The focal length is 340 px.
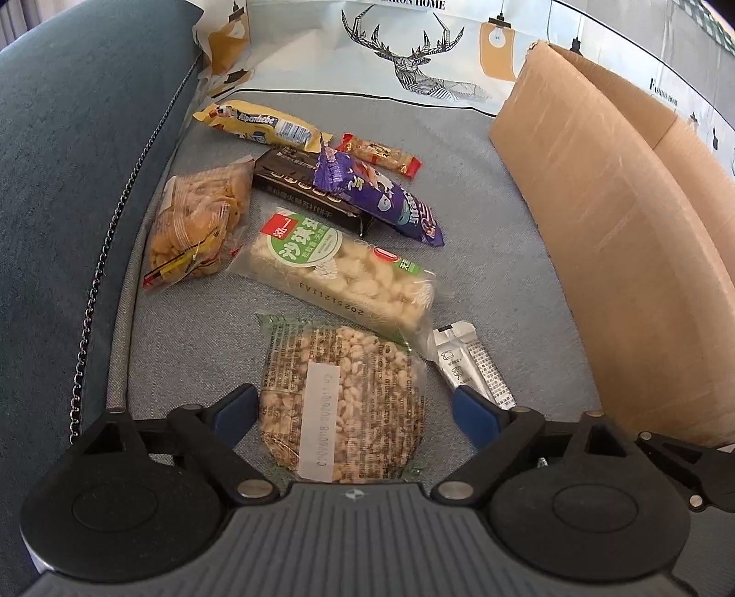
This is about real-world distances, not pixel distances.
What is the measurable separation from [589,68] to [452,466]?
1.250 ft

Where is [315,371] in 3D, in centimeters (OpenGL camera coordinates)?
(-2.0, -3.0, -15.6)

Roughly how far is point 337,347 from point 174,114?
28.5cm

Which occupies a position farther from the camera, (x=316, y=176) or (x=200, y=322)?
(x=200, y=322)

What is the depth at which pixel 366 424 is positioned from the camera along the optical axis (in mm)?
148

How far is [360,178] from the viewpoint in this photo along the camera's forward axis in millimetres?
175

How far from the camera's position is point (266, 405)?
0.147 metres

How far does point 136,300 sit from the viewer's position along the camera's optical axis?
192mm

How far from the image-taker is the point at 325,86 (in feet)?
1.045

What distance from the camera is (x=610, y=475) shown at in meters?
0.052

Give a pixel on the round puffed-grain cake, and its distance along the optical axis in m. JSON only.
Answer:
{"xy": [342, 404], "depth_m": 0.151}

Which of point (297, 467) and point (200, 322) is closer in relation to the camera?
point (297, 467)

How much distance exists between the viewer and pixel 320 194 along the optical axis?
0.741ft

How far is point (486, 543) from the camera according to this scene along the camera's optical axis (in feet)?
0.144

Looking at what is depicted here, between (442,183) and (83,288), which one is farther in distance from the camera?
(442,183)

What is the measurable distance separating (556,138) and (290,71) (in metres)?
0.295

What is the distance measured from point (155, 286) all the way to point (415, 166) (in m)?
0.223

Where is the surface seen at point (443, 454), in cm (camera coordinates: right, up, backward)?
(4.7, -8.2, -17.1)
